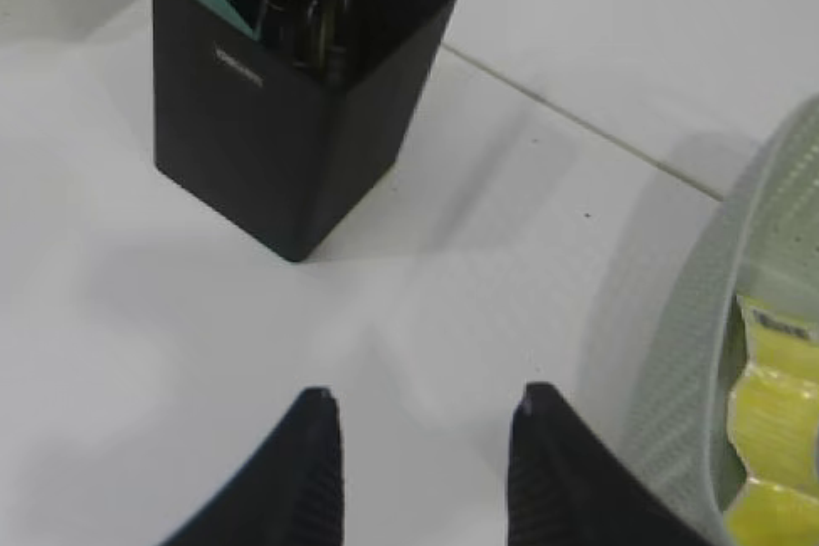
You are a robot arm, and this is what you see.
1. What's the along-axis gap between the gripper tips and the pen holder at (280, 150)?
163 millimeters
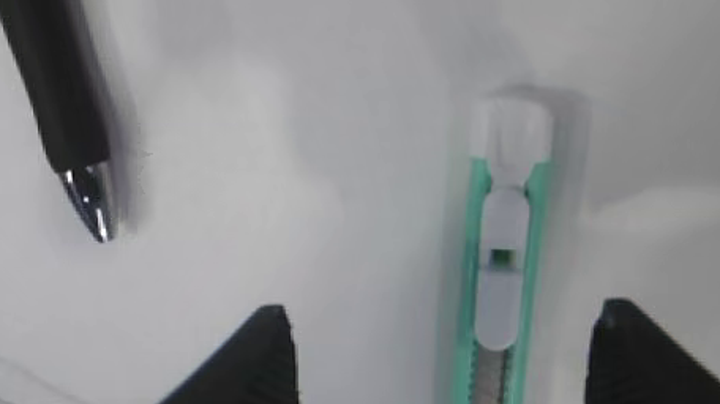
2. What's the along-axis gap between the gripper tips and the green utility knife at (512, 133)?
35 millimeters
